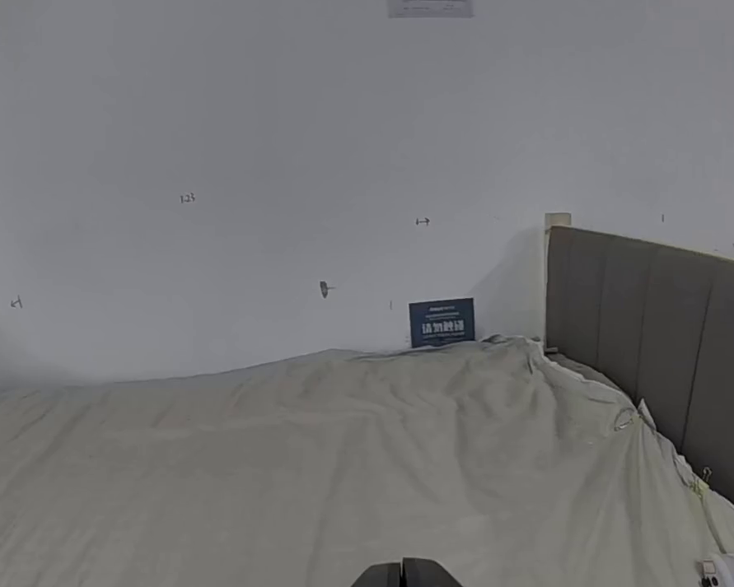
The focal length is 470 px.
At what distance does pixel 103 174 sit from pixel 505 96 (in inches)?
43.76

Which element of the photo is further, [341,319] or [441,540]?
[341,319]

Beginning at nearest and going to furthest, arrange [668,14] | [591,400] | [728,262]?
[728,262]
[591,400]
[668,14]

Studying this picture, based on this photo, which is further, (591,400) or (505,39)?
(505,39)

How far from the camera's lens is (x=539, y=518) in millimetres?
497

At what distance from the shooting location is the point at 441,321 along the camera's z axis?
4.206 ft

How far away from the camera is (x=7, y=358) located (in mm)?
1255

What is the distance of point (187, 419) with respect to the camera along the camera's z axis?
903 mm

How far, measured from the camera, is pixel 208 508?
596mm

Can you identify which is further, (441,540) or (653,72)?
(653,72)

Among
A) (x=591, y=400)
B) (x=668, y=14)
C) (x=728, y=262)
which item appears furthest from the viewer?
(x=668, y=14)

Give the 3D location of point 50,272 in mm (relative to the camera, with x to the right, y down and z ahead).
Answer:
(-948, -95, 1213)

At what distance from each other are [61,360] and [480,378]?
4.055 ft

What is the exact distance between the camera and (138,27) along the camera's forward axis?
1.095 meters

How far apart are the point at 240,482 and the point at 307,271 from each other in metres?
0.683

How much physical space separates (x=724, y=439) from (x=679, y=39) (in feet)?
4.302

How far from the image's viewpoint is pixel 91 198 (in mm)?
1182

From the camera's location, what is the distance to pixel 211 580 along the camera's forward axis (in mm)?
461

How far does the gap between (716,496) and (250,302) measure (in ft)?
3.722

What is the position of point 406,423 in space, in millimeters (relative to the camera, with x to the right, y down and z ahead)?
(67, 224, 784)

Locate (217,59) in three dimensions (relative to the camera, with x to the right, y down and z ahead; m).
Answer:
(-0.403, -0.630, 1.130)

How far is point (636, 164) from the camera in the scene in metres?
1.209

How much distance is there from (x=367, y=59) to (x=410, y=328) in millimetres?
737
